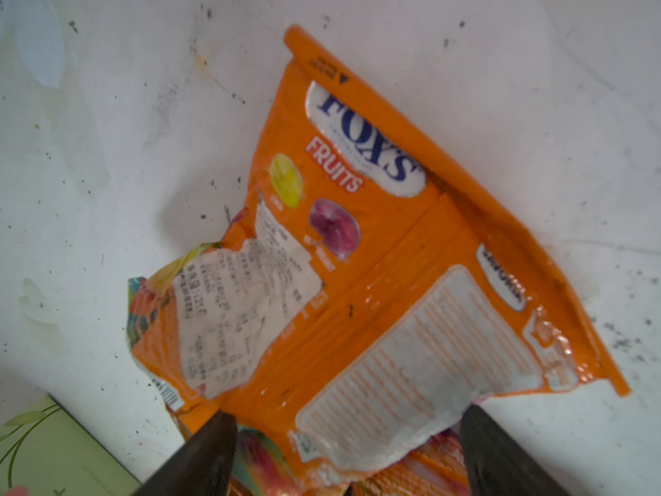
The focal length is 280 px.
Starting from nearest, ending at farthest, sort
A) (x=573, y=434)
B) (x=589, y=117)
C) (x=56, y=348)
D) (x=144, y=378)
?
1. (x=589, y=117)
2. (x=573, y=434)
3. (x=144, y=378)
4. (x=56, y=348)

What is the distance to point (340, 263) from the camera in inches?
3.18

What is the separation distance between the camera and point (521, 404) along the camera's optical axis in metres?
0.11

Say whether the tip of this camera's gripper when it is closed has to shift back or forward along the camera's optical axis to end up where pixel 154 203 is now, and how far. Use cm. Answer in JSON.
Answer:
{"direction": "forward", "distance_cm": 5.7}

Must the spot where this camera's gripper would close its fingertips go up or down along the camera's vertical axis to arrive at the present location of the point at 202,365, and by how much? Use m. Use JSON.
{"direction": "up", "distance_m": 0.020}

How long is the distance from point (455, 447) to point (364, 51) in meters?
0.14

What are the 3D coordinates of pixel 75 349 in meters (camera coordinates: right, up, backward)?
(-0.181, -0.068, -0.207)

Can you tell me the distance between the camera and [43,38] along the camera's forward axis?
0.14m

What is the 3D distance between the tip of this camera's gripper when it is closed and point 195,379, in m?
0.05

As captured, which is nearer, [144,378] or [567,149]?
[567,149]

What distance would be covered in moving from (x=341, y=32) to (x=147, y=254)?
0.14 meters

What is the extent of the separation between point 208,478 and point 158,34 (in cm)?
15.4

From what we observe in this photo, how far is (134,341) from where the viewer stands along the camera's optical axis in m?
0.10

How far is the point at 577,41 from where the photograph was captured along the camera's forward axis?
0.08 m

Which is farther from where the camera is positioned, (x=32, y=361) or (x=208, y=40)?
(x=32, y=361)

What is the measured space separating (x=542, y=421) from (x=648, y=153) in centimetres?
9.9

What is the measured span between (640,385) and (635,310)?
0.03m

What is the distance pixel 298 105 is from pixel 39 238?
0.20 metres

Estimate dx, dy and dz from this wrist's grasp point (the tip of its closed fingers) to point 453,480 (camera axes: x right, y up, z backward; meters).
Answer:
(0.042, -0.029, -0.008)

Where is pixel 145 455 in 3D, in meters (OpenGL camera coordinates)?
(-0.142, -0.149, -0.215)

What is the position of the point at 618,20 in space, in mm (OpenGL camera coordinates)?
(80, 59, -75)

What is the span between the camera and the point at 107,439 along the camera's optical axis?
22.7 cm

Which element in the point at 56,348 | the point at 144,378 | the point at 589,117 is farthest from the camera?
the point at 56,348

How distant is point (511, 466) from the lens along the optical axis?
0.200 ft

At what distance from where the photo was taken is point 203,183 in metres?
0.14

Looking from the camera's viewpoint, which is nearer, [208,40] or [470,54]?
[470,54]

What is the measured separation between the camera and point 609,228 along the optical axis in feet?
0.28
